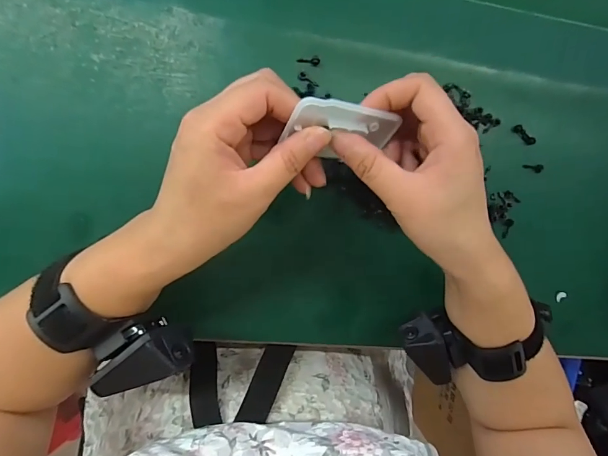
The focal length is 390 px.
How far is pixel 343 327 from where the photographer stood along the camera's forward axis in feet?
1.09

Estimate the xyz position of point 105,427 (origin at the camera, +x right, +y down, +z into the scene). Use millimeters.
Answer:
(-188, 191, 395)

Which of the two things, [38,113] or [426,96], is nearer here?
[426,96]

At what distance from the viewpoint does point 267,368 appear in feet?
1.07

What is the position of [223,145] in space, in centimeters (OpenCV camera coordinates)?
(-4.0, -4.2, 20.4)

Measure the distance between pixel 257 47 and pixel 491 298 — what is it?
0.25 metres

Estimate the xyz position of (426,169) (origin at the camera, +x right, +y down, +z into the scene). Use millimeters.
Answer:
(69, -33, 213)

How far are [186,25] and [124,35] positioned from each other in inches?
1.73

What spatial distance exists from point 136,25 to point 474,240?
278 mm

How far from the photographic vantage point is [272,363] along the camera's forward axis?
12.94 inches

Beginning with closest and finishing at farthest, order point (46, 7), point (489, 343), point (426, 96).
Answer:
1. point (426, 96)
2. point (489, 343)
3. point (46, 7)

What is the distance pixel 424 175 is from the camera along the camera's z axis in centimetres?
21.3

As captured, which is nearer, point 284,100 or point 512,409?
point 284,100

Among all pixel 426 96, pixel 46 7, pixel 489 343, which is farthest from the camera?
pixel 46 7

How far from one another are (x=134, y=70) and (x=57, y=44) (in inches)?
2.02

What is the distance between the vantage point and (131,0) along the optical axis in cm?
29.4

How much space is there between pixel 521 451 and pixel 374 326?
143 mm

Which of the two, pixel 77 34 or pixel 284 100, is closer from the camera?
pixel 284 100

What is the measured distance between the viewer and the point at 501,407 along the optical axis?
0.29m

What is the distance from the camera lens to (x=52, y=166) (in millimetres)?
305

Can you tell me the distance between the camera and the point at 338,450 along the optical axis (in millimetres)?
240

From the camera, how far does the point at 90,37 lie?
0.29m

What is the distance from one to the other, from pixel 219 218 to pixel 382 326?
0.18m
